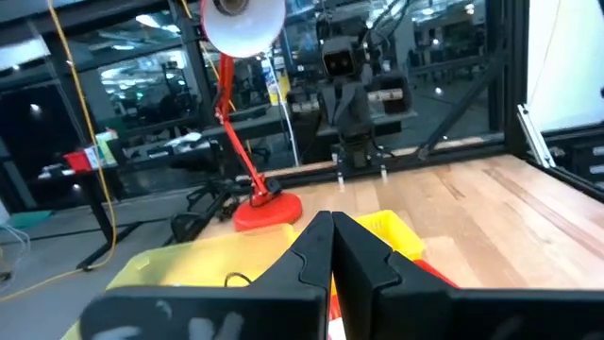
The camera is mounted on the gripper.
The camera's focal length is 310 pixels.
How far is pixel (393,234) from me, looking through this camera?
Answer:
roughly 44.4 cm
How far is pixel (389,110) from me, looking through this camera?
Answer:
roughly 45.6 cm
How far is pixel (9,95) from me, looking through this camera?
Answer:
roughly 353.4 cm
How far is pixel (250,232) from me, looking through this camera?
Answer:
roughly 46.8 cm
